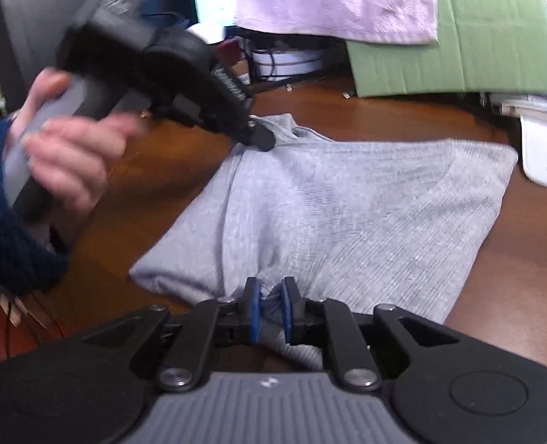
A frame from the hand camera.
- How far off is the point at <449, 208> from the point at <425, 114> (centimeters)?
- Somewhere around 23.2 cm.
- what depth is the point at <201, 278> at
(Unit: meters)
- Somewhere near 0.172 m.
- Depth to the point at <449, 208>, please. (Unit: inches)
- 7.4 in.
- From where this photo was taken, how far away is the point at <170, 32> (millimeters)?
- About 158 mm from the camera.
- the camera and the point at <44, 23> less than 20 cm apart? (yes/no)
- No.
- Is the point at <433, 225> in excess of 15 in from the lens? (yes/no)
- No.
